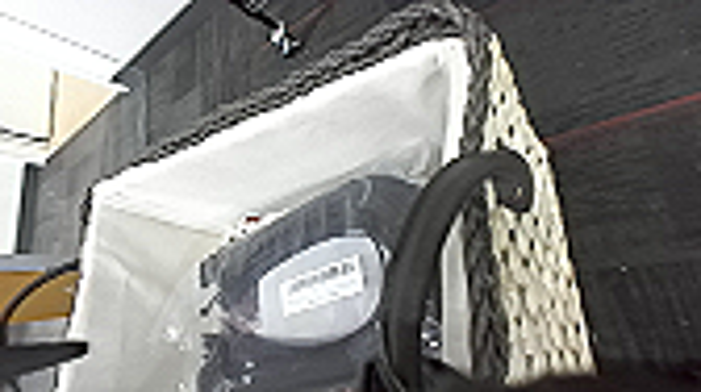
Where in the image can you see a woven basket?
(523, 273)

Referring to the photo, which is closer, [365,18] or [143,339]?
[143,339]

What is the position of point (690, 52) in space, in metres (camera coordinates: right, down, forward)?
(0.521, -0.220, 0.538)

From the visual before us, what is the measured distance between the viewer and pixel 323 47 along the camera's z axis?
1.04 meters

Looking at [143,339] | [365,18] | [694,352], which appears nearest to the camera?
[143,339]

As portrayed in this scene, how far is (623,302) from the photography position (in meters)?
0.55

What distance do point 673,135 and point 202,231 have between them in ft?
2.20

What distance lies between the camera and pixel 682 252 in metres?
0.52

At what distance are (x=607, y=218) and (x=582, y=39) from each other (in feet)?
1.03

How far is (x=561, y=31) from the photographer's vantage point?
656 mm

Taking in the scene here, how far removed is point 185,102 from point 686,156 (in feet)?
5.14

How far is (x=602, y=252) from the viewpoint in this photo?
571 mm

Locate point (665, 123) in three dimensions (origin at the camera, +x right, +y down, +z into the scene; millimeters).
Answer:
(490, -115, 546)

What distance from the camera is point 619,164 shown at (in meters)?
0.57

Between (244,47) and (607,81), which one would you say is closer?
(607,81)

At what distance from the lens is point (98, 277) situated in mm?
307

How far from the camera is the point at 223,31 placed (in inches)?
55.63

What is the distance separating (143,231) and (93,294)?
0.212ft
